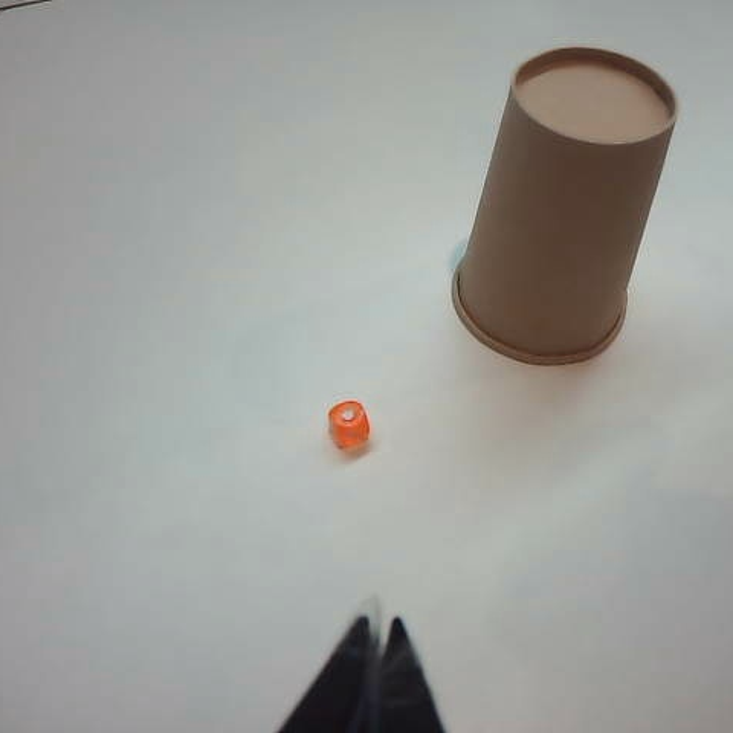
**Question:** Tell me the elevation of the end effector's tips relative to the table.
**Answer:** About 113 millimetres.

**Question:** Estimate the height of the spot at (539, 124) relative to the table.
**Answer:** About 92 millimetres.

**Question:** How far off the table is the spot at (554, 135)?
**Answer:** About 91 millimetres.

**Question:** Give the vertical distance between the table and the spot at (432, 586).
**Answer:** About 0 millimetres.

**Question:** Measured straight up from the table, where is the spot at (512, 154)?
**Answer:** About 77 millimetres.

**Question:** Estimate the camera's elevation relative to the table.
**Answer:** About 212 millimetres.

